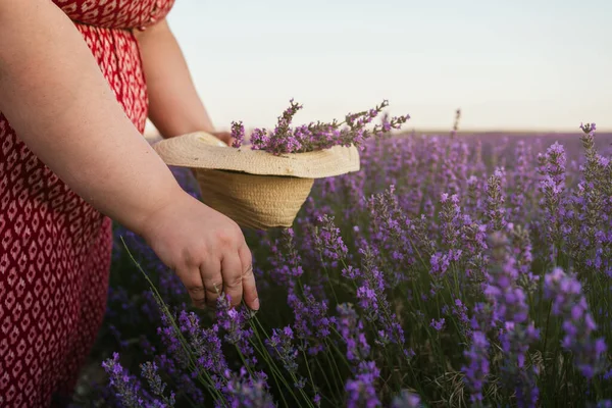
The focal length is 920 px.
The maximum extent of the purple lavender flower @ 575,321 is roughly 107 mm.
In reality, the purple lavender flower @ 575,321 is 28 mm wide.
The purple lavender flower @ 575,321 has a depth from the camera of 871 mm.
